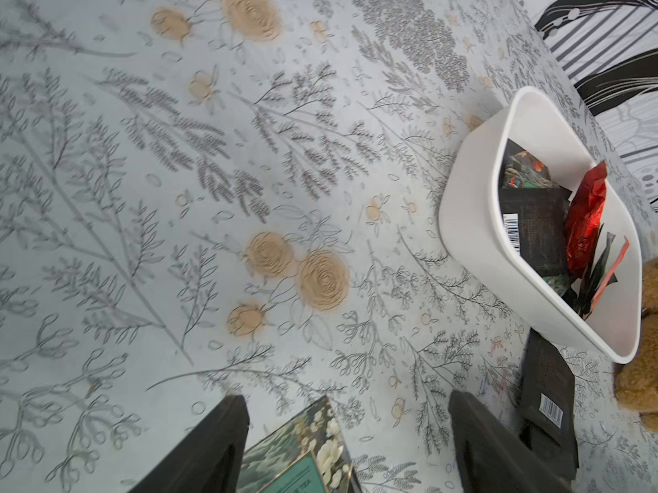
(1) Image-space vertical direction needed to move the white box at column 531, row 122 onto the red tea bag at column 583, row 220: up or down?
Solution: down
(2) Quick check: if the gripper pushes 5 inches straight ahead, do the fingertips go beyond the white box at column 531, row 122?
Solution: No
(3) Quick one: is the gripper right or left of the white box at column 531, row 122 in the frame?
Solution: left
